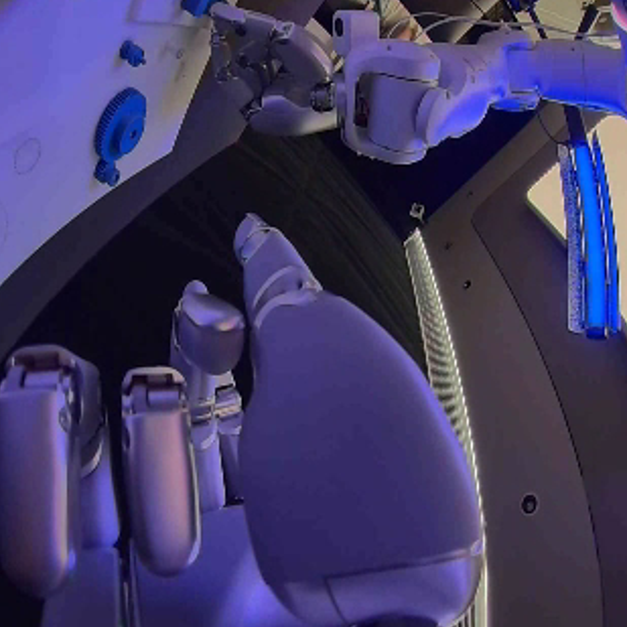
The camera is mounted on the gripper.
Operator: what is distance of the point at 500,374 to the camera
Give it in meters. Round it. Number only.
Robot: 1.5
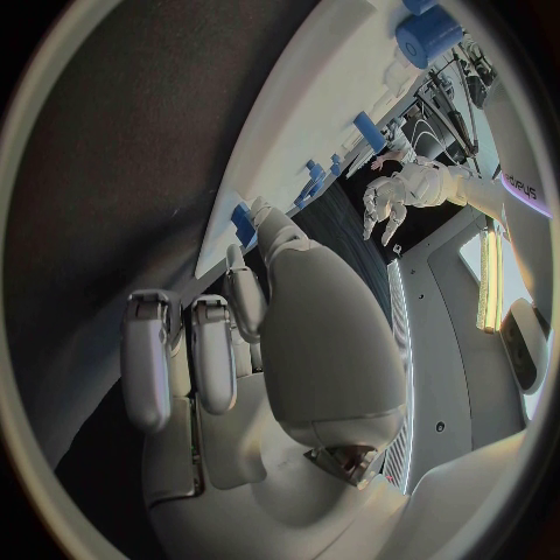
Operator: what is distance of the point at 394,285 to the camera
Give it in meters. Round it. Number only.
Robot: 2.1
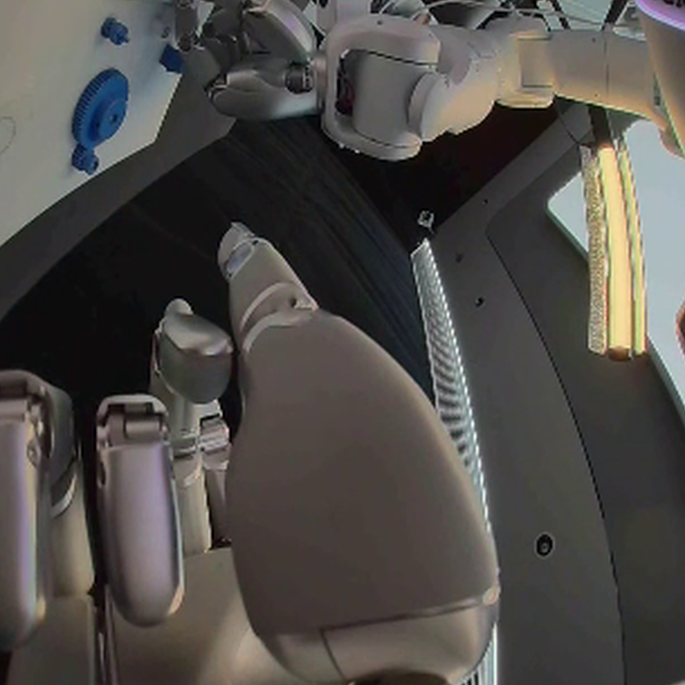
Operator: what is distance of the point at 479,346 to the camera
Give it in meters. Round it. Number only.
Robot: 2.0
